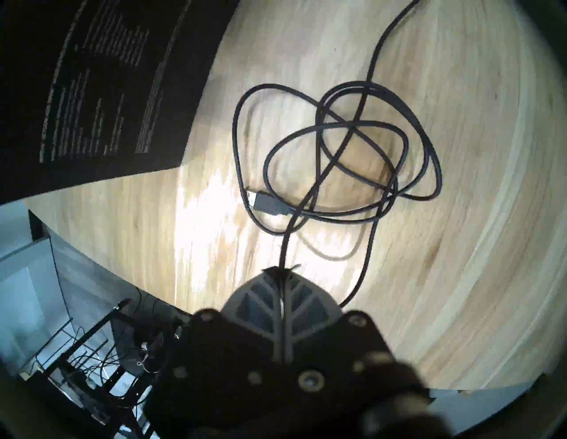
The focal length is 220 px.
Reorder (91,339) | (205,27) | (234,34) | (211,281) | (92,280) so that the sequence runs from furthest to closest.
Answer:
(91,339), (92,280), (211,281), (234,34), (205,27)

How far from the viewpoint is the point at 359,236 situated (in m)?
0.173

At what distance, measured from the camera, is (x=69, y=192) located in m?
0.211

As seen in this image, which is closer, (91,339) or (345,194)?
(345,194)

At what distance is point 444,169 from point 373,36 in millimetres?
111

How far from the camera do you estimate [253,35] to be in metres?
0.144

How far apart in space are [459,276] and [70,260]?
6.812 feet

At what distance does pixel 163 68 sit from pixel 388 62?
148 millimetres

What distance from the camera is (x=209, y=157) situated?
0.175 meters

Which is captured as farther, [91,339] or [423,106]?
[91,339]

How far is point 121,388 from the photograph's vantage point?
61.14 inches

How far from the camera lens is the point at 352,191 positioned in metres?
0.165

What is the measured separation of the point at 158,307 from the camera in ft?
4.109

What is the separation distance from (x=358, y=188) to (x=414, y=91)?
0.266 feet

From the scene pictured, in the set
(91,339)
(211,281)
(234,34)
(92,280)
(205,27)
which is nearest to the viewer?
(205,27)

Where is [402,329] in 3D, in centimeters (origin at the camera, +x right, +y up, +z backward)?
(11.9, -11.4, -19.2)

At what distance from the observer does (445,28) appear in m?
0.120

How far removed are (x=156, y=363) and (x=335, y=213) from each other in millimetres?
1363

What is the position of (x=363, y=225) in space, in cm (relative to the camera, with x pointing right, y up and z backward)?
(6.6, -0.9, -17.1)

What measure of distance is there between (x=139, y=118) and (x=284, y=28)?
0.391 ft

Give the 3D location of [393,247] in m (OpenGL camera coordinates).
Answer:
(0.093, -0.028, -0.171)

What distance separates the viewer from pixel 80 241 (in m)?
0.228

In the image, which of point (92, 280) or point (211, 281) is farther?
point (92, 280)
